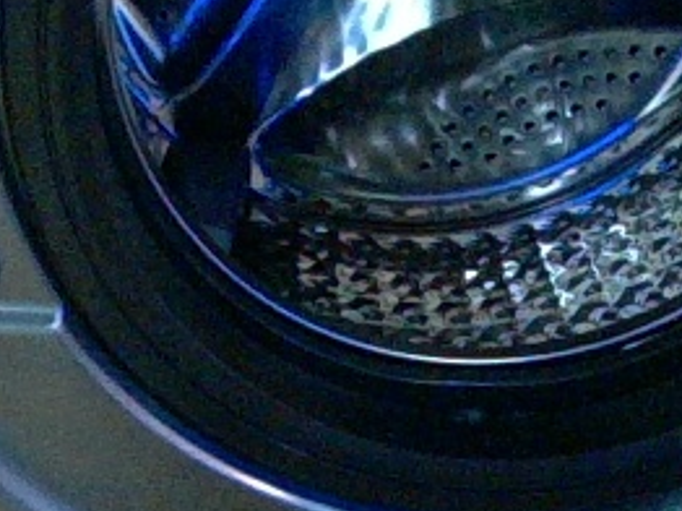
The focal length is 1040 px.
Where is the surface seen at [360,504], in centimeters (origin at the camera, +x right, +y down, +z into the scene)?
(0.8, 10.6, 43.7)

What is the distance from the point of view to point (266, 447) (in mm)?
431

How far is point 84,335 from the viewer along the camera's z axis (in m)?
0.392

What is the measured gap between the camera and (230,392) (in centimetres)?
42.3

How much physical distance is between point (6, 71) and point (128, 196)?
7.3 centimetres

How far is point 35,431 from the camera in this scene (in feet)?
1.322

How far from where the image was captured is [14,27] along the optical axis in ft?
1.086

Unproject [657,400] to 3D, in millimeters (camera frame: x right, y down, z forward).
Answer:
(138, 64, 459)

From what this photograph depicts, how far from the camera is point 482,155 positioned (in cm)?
78.6

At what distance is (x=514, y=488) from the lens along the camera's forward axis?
44.8 centimetres

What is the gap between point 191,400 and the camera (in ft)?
1.364

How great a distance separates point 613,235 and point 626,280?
0.111 metres

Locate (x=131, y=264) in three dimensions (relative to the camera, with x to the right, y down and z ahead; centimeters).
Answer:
(-8.0, 0.4, 39.4)

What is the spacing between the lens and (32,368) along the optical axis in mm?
390

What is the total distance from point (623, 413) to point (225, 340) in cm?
17.9
